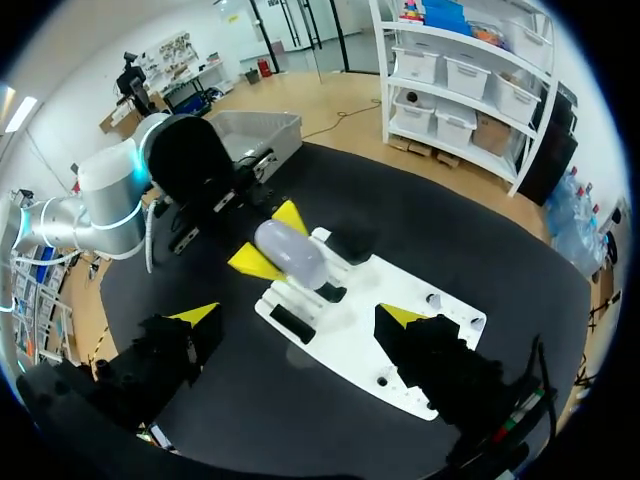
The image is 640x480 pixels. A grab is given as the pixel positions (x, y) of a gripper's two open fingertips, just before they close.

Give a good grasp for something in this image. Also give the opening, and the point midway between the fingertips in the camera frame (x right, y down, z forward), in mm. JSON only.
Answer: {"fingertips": [[425, 309], [441, 292]], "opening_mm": 32, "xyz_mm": [160, 86, 223]}

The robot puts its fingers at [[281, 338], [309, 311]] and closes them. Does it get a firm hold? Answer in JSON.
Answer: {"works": true}

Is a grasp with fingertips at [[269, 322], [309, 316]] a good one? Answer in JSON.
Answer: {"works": false, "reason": "slips"}

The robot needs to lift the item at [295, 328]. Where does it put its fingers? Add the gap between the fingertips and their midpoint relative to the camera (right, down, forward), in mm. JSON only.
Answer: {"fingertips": [[285, 337], [305, 312]], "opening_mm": 42, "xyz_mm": [-15, 116, 250]}

